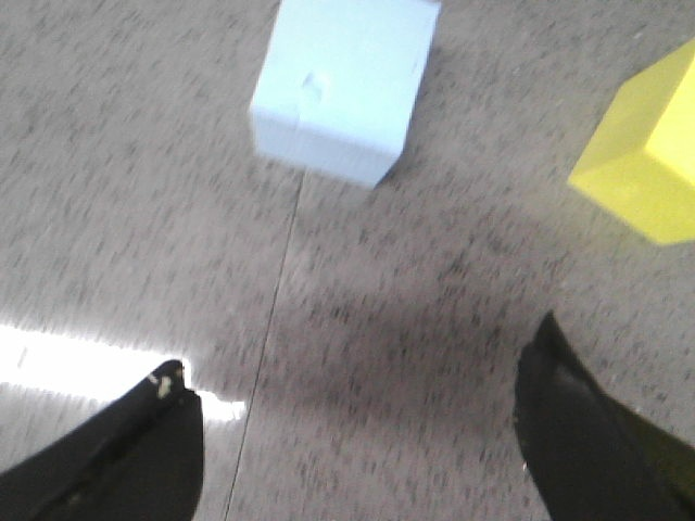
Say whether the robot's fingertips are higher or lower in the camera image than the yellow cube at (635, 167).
Lower.
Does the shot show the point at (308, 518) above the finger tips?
No.
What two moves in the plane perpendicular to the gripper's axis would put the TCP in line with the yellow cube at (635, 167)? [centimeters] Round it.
Right 12 centimeters / up 2 centimeters.
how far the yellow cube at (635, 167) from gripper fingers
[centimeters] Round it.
18 centimeters.
